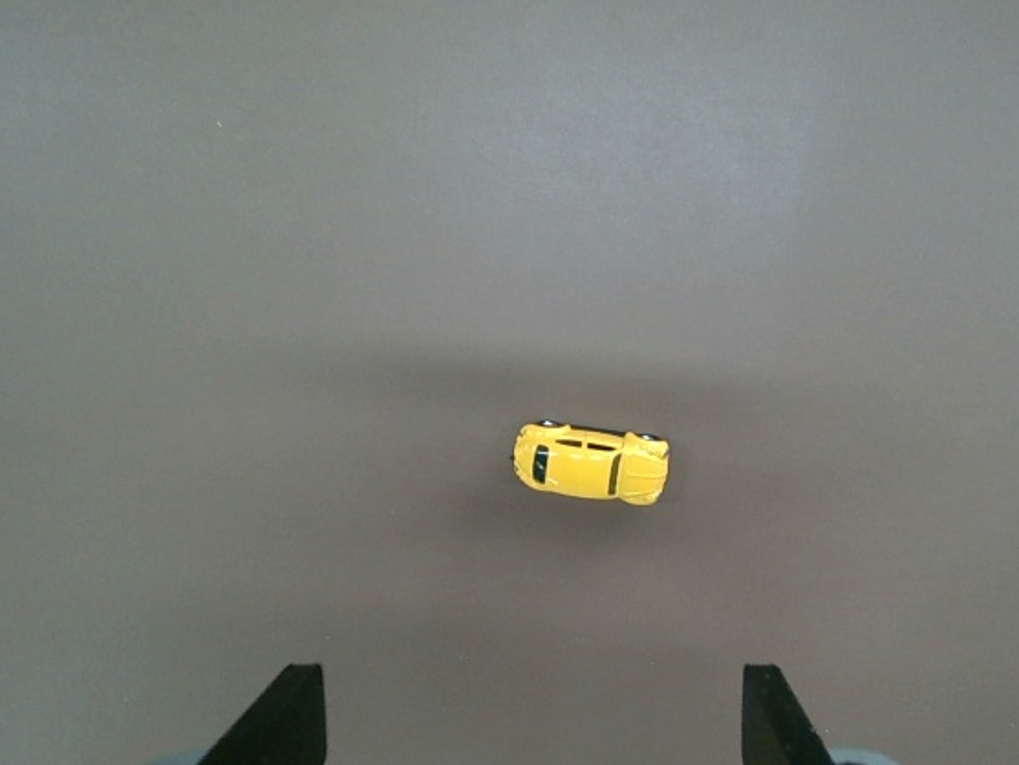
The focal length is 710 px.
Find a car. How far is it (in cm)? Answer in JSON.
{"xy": [593, 463], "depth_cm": 46.5}
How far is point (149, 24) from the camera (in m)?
0.45
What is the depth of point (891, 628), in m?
0.53
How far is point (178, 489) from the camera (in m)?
0.52
